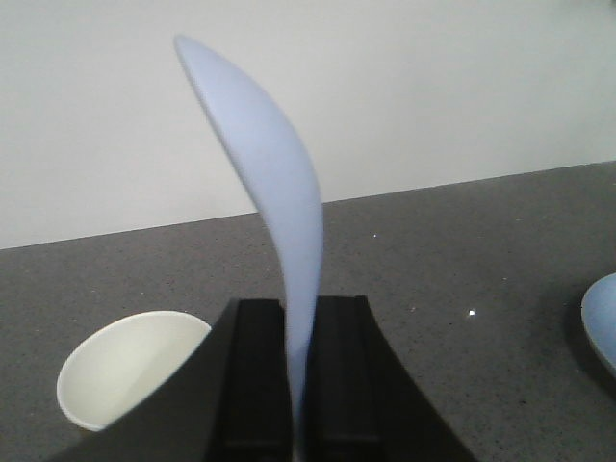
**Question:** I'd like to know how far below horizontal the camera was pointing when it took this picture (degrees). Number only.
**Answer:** 30

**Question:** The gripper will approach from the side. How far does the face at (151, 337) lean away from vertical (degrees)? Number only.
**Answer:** 15

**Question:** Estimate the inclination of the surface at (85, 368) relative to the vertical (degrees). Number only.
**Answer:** 16

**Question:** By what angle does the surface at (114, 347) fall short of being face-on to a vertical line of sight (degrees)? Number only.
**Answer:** 78

